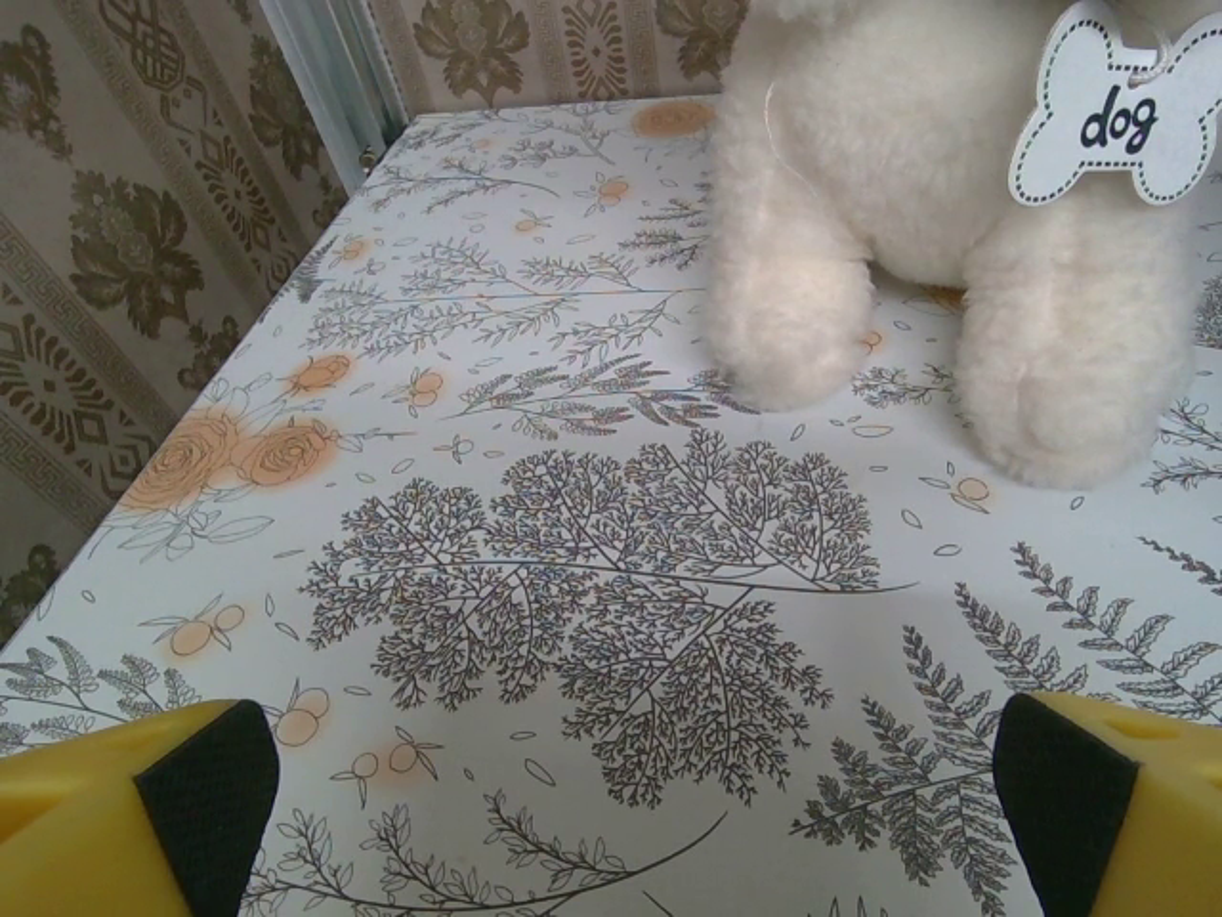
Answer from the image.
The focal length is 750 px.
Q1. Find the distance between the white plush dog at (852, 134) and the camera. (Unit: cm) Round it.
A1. 17 centimeters

